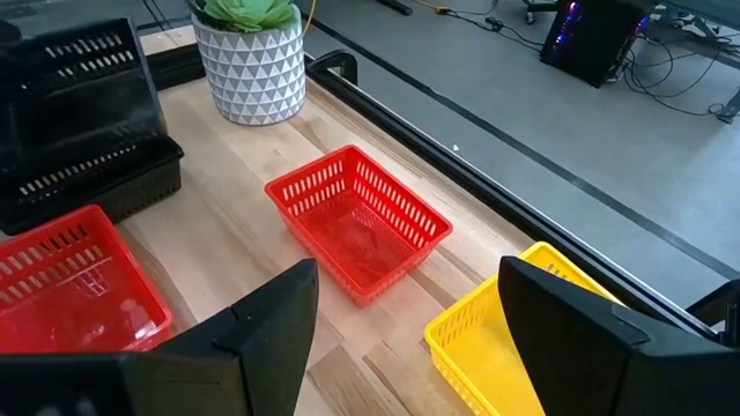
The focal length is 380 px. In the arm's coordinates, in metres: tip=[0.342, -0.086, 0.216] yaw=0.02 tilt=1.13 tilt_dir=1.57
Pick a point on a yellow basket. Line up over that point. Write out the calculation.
Yellow basket: pixel (476, 359)
Spot straight below the gripper: below the picture
Gap right in the picture ≈ 0.086 m
Gap up in the picture ≈ 0.069 m
Picture right, in the arm's axes = (cos(yaw), sin(yaw)) = (cos(0.02), sin(0.02)) = (1.000, 0.020)
Picture up, in the arm's axes = (-sin(yaw), cos(yaw)) = (-0.020, 1.000)
Move = gap right × picture right + gap up × picture up = 0.086 × (1.000, 0.020) + 0.069 × (-0.020, 1.000) = (0.085, 0.071) m
Goal = tip + move = (0.342, -0.086) + (0.085, 0.071) = (0.427, -0.015) m
Distance to move = √(0.085² + 0.071²) = 0.111 m
Lined up before moving (within 0.02 m)? 0.111 ≥ 0.02, so no
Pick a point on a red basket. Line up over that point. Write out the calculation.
Red basket: pixel (368, 229)
Spot straight below the gripper: below the picture
Gap right in the picture ≈ -0.010 m
Gap up in the picture ≈ 0.205 m
Picture right, in the arm's axes = (cos(yaw), sin(yaw)) = (cos(0.02), sin(0.02)) = (1.000, 0.020)
Picture up, in the arm's axes = (-sin(yaw), cos(yaw)) = (-0.020, 1.000)
Move = gap right × picture right + gap up × picture up = -0.010 × (1.000, 0.020) + 0.205 × (-0.020, 1.000) = (-0.014, 0.205) m
Goal = tip + move = (0.342, -0.086) + (-0.014, 0.205) = (0.328, 0.119) m
Distance to move = √((-0.014)² + 0.205²) = 0.205 m
Lined up before moving (within 0.02 m)? 0.205 ≥ 0.02, so no
